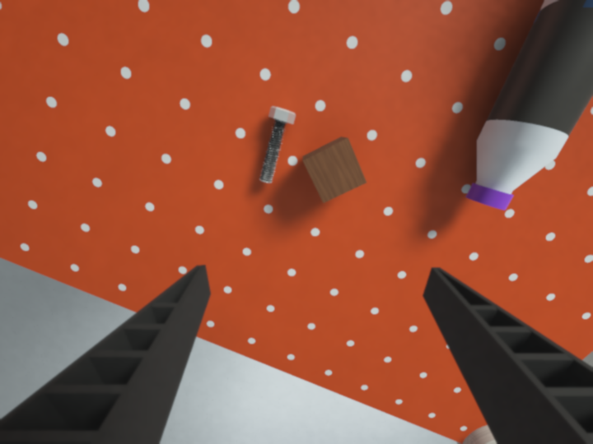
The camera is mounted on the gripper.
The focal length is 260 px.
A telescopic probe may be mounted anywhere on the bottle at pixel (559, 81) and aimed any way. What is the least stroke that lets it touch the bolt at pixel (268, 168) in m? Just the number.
0.15

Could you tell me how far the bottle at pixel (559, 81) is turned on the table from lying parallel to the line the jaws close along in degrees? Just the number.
75

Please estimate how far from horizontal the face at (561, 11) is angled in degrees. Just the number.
66

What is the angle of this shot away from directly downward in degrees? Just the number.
19

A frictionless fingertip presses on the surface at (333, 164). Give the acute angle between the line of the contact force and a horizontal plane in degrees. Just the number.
90

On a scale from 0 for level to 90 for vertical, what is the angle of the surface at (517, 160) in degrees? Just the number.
32

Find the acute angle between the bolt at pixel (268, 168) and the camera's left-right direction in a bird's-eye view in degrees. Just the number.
74

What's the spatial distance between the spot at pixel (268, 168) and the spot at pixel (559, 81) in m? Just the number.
0.21

